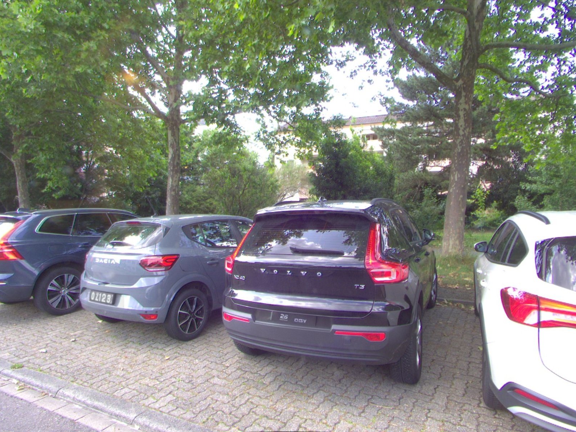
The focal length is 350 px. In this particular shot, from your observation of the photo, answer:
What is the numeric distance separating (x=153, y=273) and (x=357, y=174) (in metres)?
11.9

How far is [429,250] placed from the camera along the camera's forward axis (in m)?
4.61

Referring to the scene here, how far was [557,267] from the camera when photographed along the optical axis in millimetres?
2141

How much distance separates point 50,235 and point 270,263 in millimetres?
4456

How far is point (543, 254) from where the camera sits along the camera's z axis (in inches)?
87.3

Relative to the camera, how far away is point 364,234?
3.00 m

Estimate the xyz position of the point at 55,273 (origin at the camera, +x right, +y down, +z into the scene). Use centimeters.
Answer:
(-363, 87, 550)

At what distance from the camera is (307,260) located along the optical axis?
279 centimetres

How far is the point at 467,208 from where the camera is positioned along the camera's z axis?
857cm

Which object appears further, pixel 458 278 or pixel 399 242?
pixel 458 278

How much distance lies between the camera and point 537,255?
228 centimetres

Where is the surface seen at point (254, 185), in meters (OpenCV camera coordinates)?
(-1.89, -1.65, 20.07)

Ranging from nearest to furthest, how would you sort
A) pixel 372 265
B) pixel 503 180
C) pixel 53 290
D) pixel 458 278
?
1. pixel 372 265
2. pixel 53 290
3. pixel 458 278
4. pixel 503 180

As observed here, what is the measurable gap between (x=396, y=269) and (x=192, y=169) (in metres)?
38.8

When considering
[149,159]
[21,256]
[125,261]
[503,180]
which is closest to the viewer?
[125,261]

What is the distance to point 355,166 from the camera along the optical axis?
48.4 ft

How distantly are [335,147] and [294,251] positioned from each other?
43.0 feet

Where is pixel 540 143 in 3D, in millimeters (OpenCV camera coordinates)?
(9204, -2554, 13008)

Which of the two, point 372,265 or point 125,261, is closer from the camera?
point 372,265

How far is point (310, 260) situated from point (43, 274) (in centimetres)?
471

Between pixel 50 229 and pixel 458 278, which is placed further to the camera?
pixel 458 278

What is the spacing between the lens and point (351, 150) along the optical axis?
49.9ft

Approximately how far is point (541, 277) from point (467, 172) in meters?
6.97
